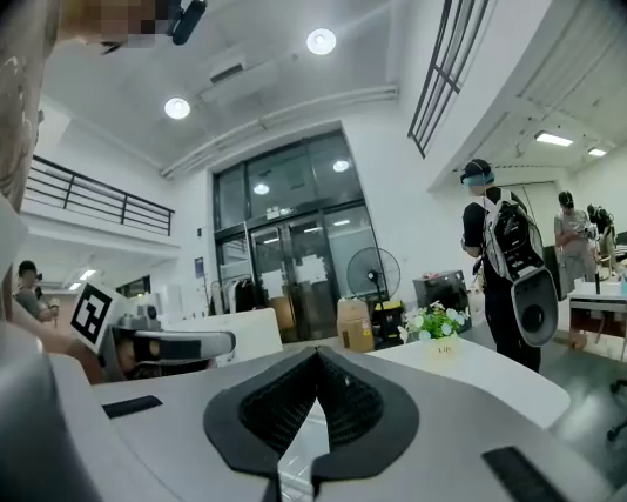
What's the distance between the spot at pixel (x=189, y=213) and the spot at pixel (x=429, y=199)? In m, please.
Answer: 5.16m
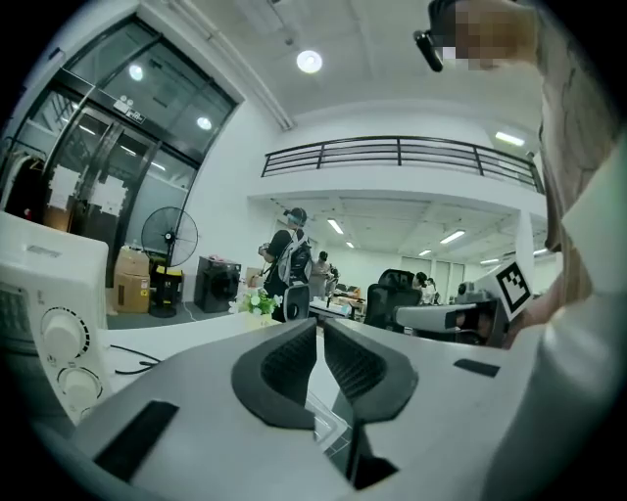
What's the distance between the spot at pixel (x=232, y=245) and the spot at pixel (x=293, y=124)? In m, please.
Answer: 3.63m
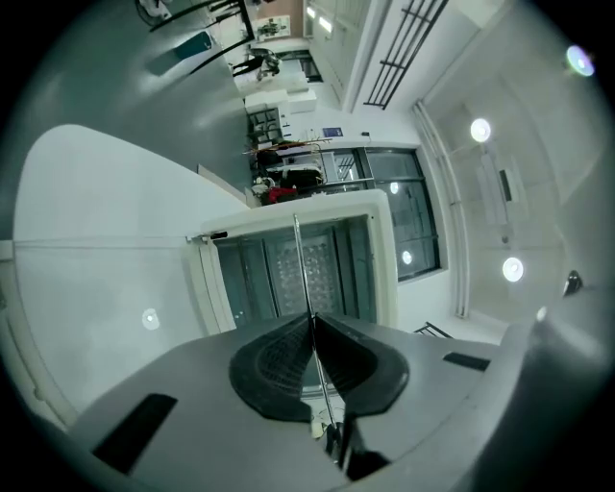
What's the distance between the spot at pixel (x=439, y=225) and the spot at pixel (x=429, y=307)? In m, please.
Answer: 2.16m
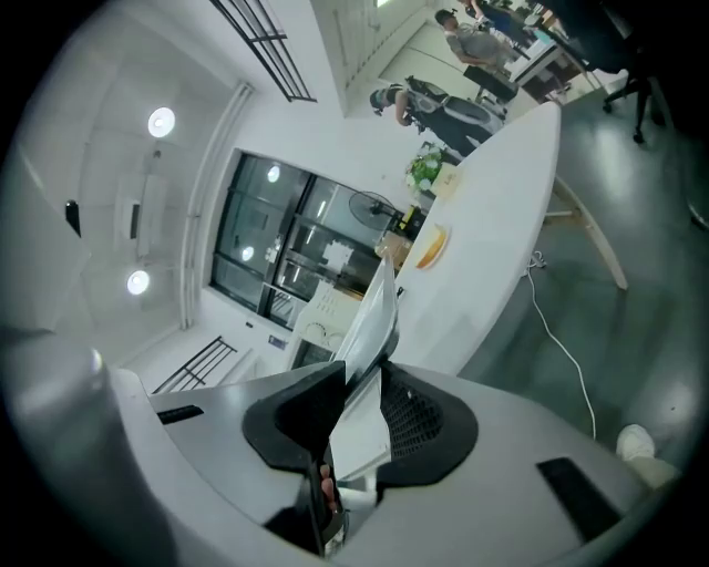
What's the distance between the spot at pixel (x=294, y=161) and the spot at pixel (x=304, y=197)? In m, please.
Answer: 0.73m
